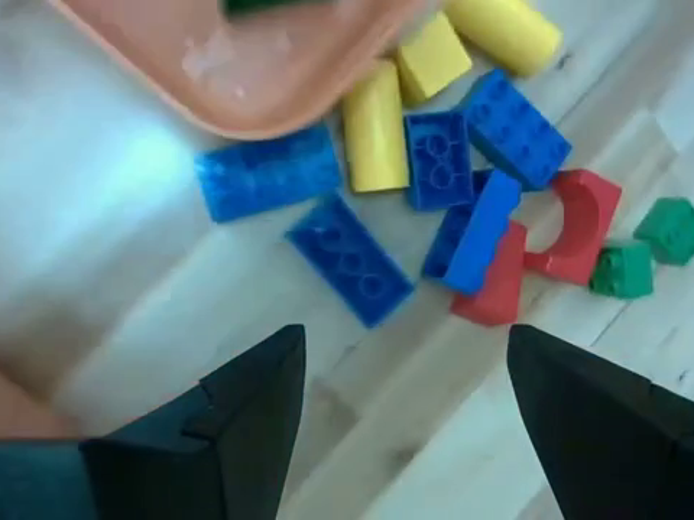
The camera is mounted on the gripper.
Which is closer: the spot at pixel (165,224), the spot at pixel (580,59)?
The spot at pixel (165,224).
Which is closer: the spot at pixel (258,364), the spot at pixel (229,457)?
The spot at pixel (229,457).
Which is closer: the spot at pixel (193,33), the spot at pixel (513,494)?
The spot at pixel (193,33).
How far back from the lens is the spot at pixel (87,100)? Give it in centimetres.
21.5 cm.
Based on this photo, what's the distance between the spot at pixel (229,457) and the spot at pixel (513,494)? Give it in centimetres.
29.6 cm.
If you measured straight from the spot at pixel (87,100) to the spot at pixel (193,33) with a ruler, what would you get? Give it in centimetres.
5.7 cm.
